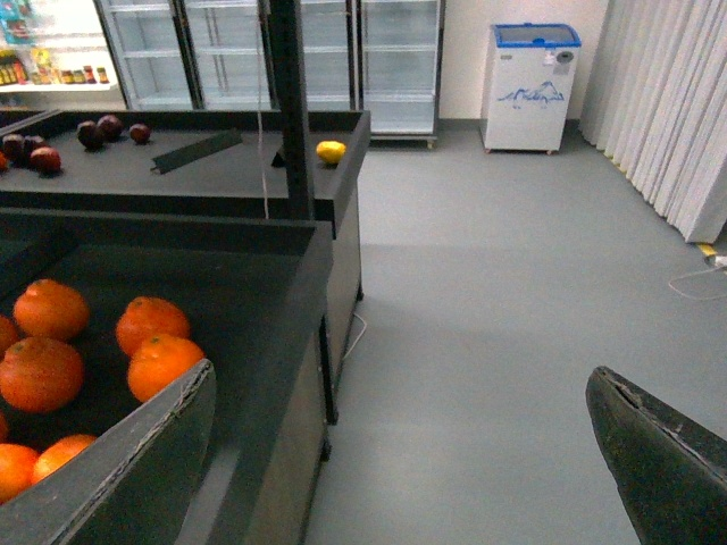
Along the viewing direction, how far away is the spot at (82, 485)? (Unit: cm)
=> 6.4 centimeters
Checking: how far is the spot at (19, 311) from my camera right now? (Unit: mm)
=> 689 millimeters
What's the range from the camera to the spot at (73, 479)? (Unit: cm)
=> 6.5 centimeters
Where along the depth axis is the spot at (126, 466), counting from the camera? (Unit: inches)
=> 2.7 inches
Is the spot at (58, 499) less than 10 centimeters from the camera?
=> yes
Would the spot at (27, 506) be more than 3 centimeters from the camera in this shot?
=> yes
